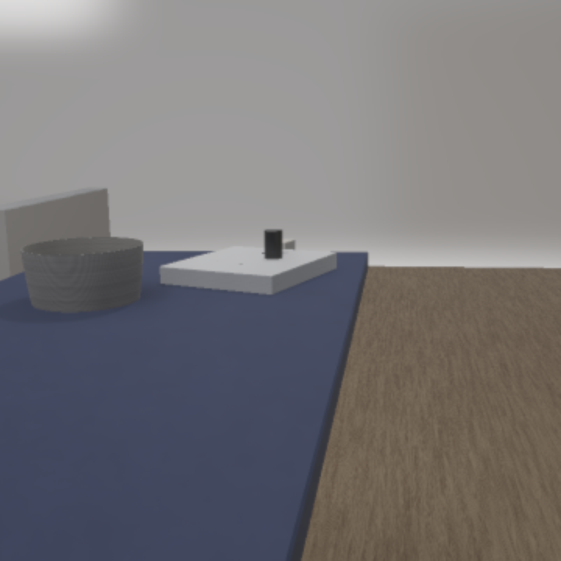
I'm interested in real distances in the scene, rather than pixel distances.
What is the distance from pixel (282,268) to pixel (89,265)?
27.9 centimetres
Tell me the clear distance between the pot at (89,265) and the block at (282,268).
5.7 centimetres
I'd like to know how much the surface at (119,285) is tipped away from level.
83 degrees
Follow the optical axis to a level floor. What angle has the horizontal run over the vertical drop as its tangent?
79 degrees
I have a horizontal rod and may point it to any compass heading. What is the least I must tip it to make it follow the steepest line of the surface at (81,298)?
82 degrees
